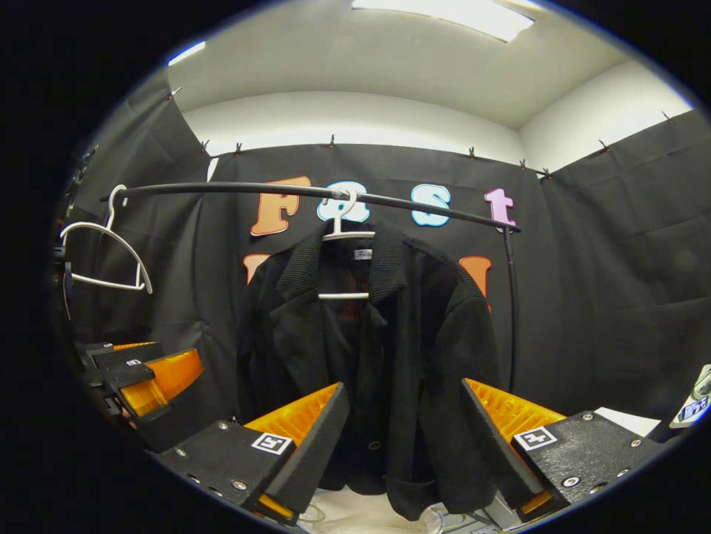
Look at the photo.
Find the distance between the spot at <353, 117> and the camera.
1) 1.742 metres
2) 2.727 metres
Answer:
1
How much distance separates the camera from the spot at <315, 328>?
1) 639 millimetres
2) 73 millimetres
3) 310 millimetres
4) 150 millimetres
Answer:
3
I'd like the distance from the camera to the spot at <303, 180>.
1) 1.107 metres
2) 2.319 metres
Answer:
1
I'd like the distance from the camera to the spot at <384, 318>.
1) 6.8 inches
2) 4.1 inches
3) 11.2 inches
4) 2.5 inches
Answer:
3
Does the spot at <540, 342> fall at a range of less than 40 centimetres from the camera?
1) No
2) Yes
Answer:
1
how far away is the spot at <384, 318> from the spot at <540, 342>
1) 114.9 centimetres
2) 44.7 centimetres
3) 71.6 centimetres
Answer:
1
